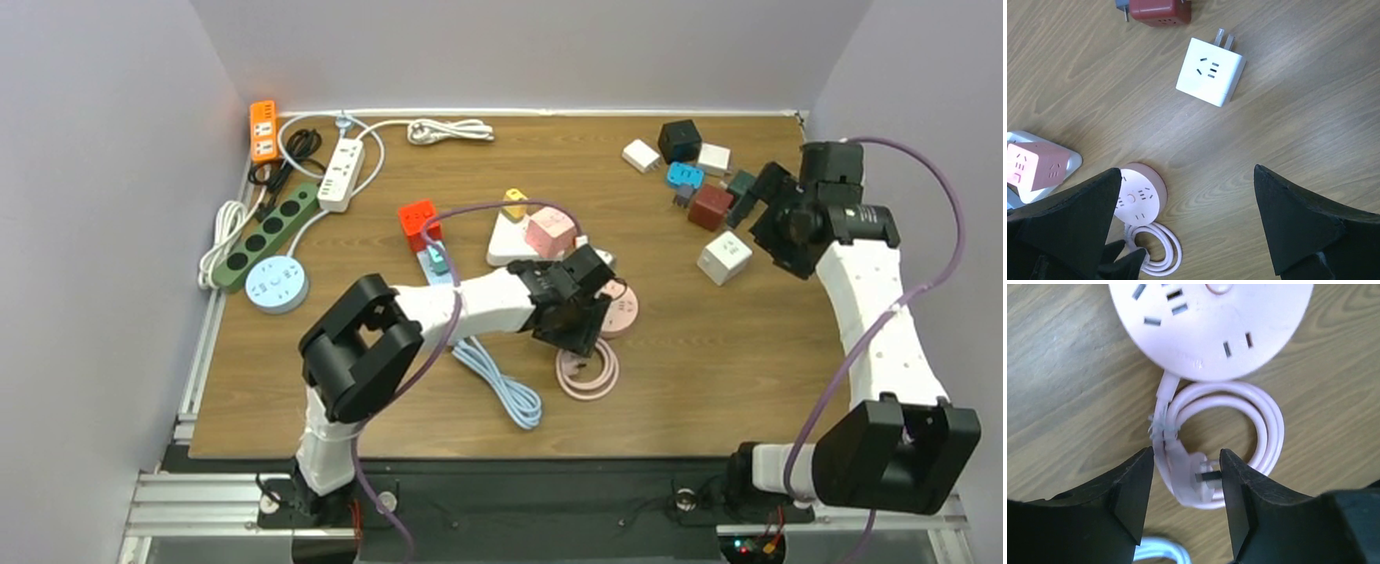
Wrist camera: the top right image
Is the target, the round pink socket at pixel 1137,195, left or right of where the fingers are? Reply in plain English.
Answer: Aligning the TCP with the round pink socket at pixel 1137,195 requires a shift to the left.
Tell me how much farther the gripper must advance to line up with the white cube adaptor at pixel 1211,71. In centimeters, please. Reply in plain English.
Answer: The axial distance from the jaws to the white cube adaptor at pixel 1211,71 is 13.6 centimeters.
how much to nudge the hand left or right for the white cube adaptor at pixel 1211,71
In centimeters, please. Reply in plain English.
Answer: The lateral shift required before the jaws line up with the white cube adaptor at pixel 1211,71 is 2.4 centimeters right.
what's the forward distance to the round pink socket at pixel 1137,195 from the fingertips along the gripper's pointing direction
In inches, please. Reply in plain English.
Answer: Measured along the approach axis, the fingertips are short of the round pink socket at pixel 1137,195 by 3.3 inches.
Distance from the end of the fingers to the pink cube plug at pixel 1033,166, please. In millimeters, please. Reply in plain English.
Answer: The Euclidean distance from the gripper fingertips to the pink cube plug at pixel 1033,166 is 286 millimeters.
